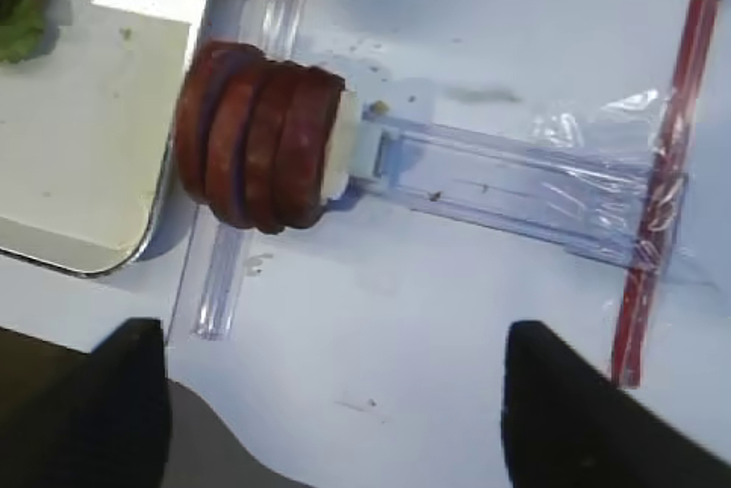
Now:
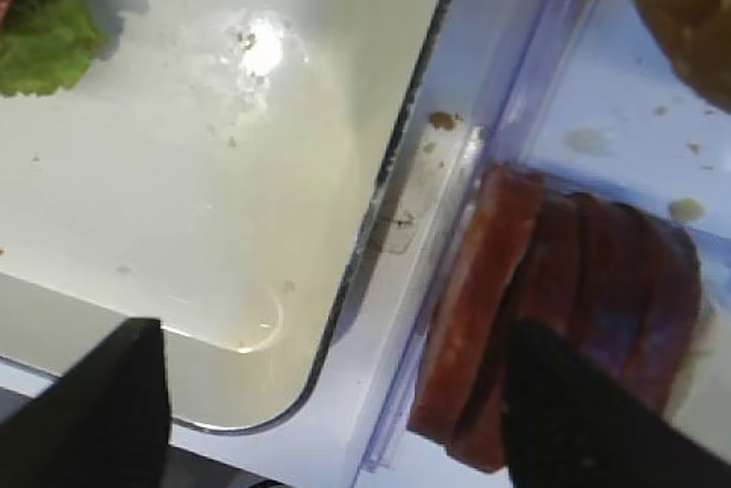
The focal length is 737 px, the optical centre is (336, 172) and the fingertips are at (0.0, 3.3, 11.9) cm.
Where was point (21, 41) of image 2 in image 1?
out of view
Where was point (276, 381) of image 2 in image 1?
[132, 244]
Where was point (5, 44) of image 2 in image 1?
out of view
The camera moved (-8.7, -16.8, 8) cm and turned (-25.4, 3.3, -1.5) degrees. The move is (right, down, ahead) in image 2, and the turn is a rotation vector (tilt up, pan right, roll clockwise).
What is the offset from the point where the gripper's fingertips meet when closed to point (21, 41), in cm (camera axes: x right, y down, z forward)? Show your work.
In image 1: out of view, so can't triangulate
Depth ≈ 17.8 cm
Right of the camera = (x - centre x) × depth / focal length = (21 - 336) × 17.8 / 737 = -7.6 cm
Down from the camera = (y - centre y) × depth / focal length = (41 - 172) × 17.8 / 737 = -3.2 cm
Offset = (right, down, depth) - fingertips = (-7.6, -3.2, 17.8) - (0.0, 3.3, 11.9) = (-7.6, -6.5, 5.9) cm
Between the fingers? no
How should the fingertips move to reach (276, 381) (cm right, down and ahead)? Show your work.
In image 1: (132, 244)
Lens distortion: small
With the camera's turn undone = (132, 244) rotated by (25.4, -3.3, 1.5) degrees = (74, -102)
Parallax in y = -102 - 381 = -483 px
Pixels from centre = -102 - 172 = -274 px
Depth = (focal length × move down - pixels from centre × move ahead) / parallax = (737 × (-16.8) - (-274) × 8) / (-483) = (-12381.6 - (-2192)) / (-483) = -10189.6 / (-483) = 21.1 cm
Right of the camera = (x - centre x) × depth / focal length = (276 - 336) × 21.1 / 737 = -1.7 cm
Down from the camera = (y - centre y) × depth / focal length = (381 - 172) × 21.1 / 737 = 6.0 cm
Offset = (right, down, depth) - fingertips = (-1.7, 6.0, 21.1) - (0.0, 3.3, 11.9) = (-1.7, 2.7, 9.2) cm
Between the fingers? no
